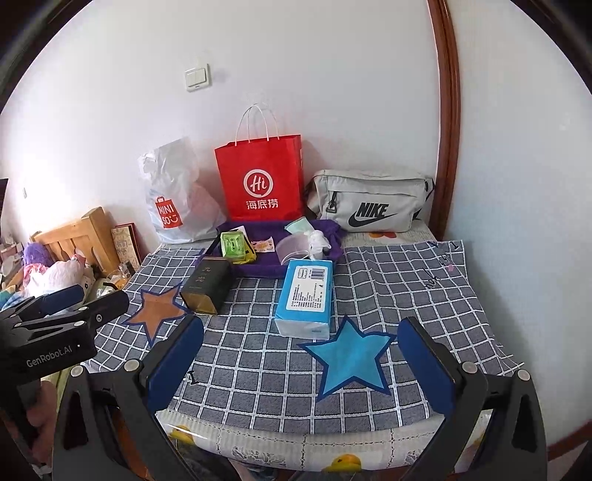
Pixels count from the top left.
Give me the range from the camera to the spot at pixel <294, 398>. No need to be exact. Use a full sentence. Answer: The estimated depth of the spot at pixel <294, 398> from the camera is 29 cm.
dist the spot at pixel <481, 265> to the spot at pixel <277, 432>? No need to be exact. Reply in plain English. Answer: Straight-line distance, the spot at pixel <481, 265> to the spot at pixel <277, 432>: 65 cm.
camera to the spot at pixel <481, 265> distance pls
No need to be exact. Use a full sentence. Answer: The photo places the spot at pixel <481, 265> at a depth of 51 cm.
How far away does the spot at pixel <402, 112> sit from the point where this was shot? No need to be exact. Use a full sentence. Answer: The camera's distance to the spot at pixel <402, 112> comes out to 57 cm.
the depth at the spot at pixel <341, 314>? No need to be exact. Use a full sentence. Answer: From where the picture was taken, the spot at pixel <341, 314> is about 42 cm away.
